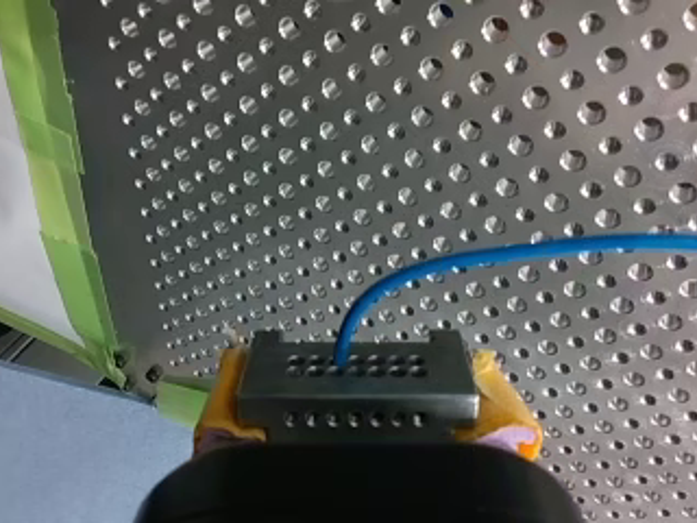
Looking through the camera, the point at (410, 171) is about 28 cm away.
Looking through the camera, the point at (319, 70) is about 27 cm away.
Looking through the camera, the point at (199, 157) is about 33 cm away.
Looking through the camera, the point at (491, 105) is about 25 cm away.
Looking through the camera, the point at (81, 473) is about 59 cm away.
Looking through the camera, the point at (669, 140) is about 23 cm away.
